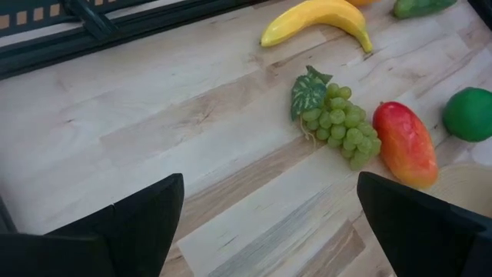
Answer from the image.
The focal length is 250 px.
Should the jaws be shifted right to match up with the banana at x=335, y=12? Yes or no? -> Yes
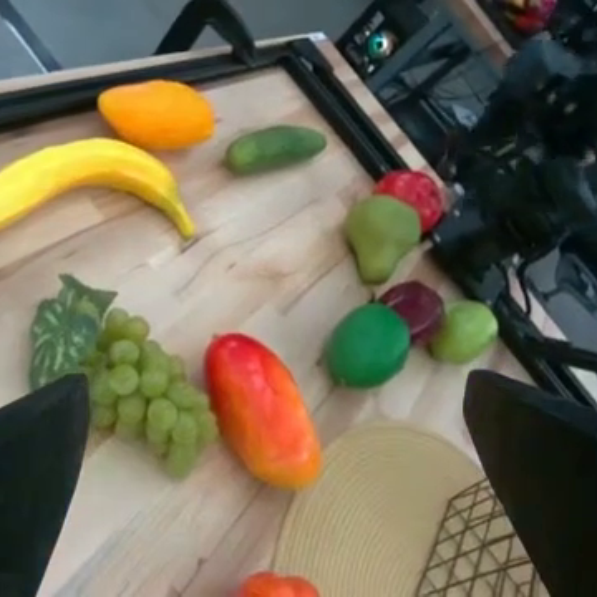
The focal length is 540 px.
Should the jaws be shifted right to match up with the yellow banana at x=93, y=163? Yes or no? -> No
